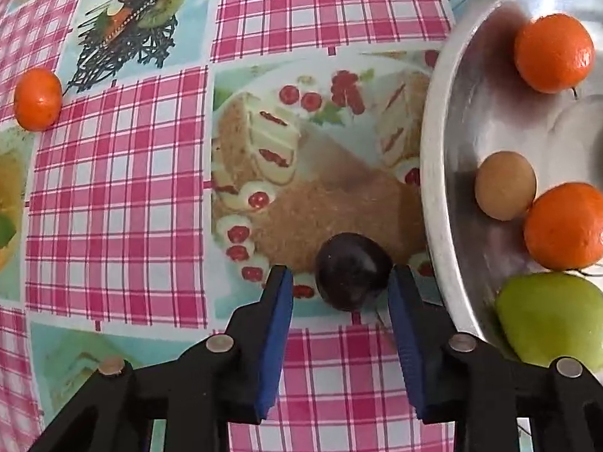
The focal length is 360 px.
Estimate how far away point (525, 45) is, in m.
0.137
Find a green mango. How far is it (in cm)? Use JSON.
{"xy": [551, 316], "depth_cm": 10.1}
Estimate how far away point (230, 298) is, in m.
0.139
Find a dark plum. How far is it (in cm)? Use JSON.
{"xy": [351, 266], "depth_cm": 12.3}
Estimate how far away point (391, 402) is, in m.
0.123
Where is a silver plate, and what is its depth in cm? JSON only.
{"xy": [486, 252], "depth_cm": 13.5}
